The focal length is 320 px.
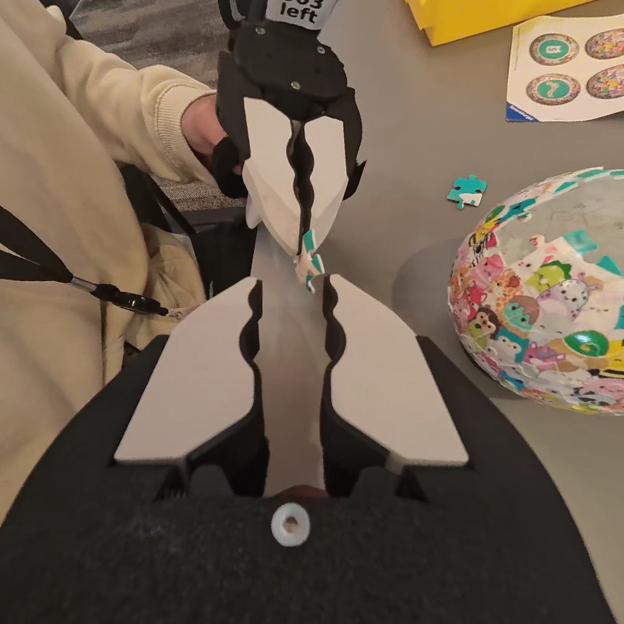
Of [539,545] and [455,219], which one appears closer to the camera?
[539,545]

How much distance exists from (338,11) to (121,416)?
1.947ft

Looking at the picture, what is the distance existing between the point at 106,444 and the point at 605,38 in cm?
53.7

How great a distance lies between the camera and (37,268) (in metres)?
0.207

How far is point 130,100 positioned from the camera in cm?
28.9

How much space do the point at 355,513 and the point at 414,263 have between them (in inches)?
10.24

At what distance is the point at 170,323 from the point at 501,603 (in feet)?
1.037

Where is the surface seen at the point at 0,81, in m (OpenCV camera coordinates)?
(-0.221, -0.164, 0.210)

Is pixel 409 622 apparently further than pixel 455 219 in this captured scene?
No

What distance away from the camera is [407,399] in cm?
7.6

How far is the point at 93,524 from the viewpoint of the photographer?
0.169ft

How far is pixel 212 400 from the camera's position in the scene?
73 mm

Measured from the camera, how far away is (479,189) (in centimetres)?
30.0

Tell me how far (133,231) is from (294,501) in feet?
1.027

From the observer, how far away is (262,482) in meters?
0.242

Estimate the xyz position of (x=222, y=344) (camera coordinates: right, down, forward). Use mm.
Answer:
(-25, 9, 88)

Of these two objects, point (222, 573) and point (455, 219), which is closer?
point (222, 573)

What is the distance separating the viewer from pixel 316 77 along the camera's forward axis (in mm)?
194

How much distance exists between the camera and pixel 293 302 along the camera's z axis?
0.293 metres

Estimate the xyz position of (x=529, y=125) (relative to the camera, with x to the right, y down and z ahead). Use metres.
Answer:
(0.211, -0.183, 0.319)
